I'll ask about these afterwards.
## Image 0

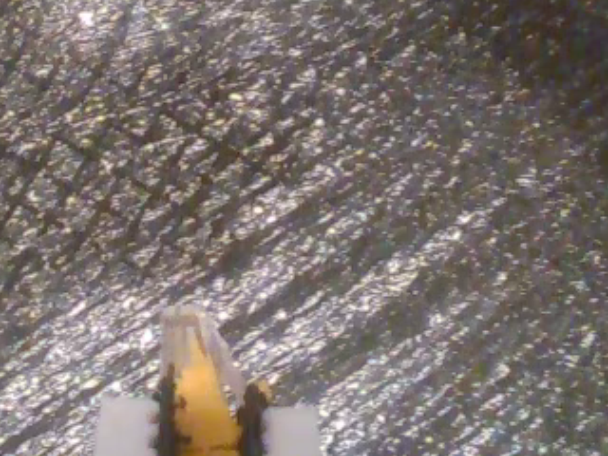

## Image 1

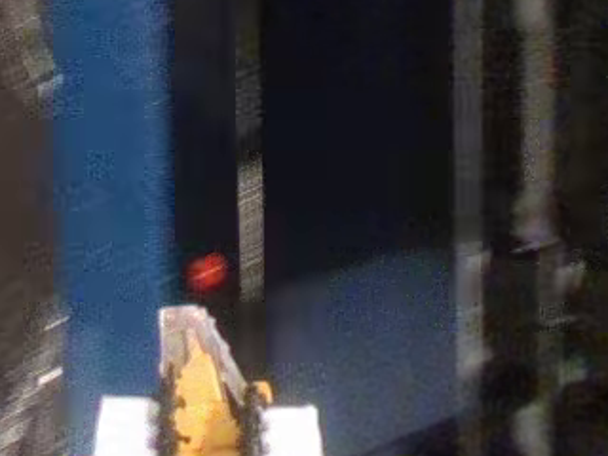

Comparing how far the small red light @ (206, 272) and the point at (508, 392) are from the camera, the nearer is the point at (508, 392).
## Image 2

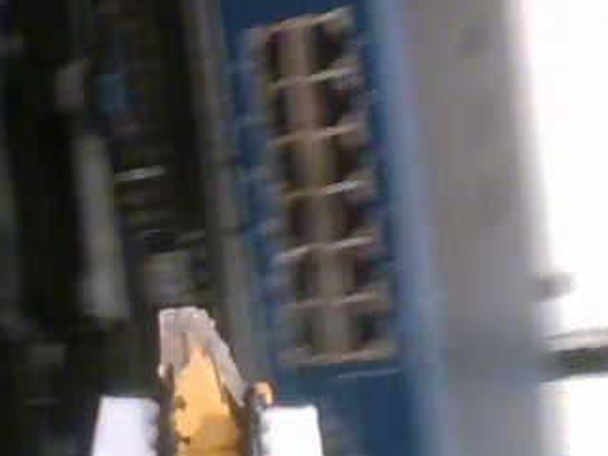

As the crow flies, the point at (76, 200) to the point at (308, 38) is 2.9 in.
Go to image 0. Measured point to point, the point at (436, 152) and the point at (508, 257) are 1.4 in apart.
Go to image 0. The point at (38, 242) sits 10.8 in from the camera.
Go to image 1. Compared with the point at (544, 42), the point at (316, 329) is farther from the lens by 5.7 in.
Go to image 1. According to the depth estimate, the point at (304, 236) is 17.0 in from the camera.
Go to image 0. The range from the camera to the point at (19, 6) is 10.2 in.
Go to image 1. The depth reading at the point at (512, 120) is 12.1 in.
